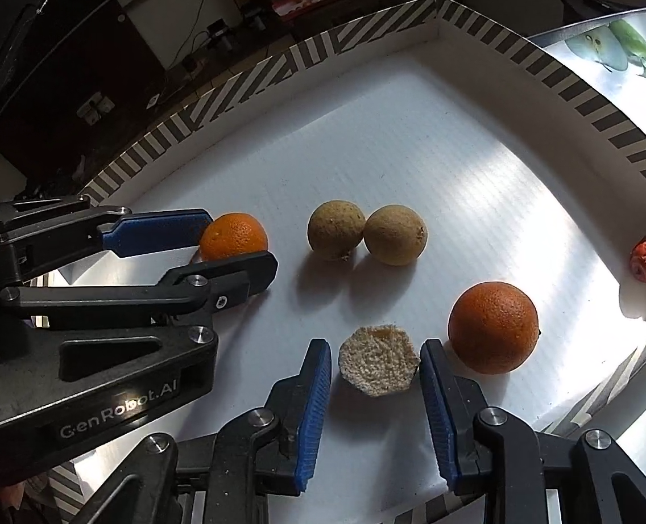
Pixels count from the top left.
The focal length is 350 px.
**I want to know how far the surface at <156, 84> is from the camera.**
about 147.6 cm

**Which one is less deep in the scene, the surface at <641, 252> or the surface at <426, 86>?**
the surface at <641, 252>

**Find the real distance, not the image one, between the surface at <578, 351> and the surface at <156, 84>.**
about 191.5 cm

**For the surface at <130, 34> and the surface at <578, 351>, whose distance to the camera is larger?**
the surface at <130, 34>

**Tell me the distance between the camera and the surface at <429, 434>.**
about 11.2 cm

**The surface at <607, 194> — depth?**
about 12.4 cm

